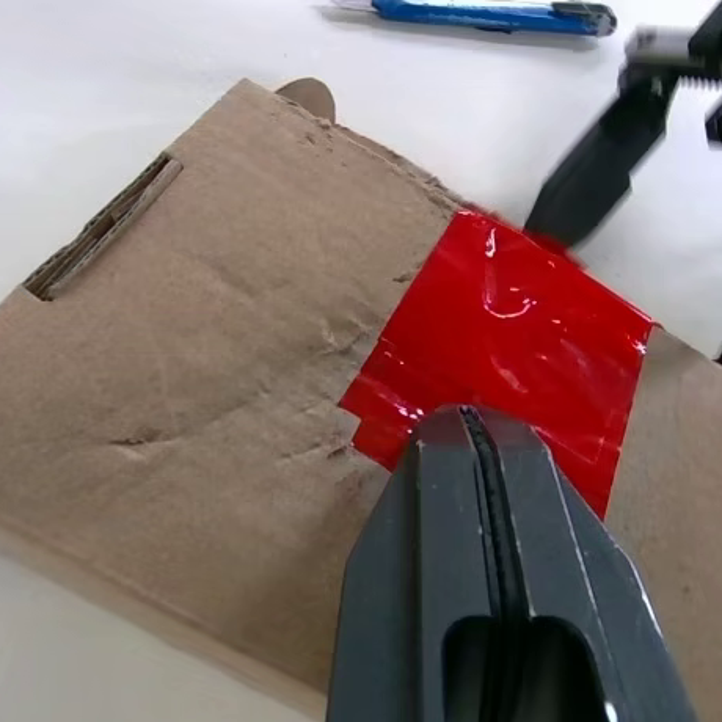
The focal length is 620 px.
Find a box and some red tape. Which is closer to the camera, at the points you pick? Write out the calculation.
Box: pixel (134, 427), depth: about 8.9 cm
Red tape: pixel (501, 325), depth: about 11.9 cm
Comparison: 8.9 < 11.9
Closer: box
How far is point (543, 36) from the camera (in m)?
0.252
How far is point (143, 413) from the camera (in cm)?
9.0
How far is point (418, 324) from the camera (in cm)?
11.5
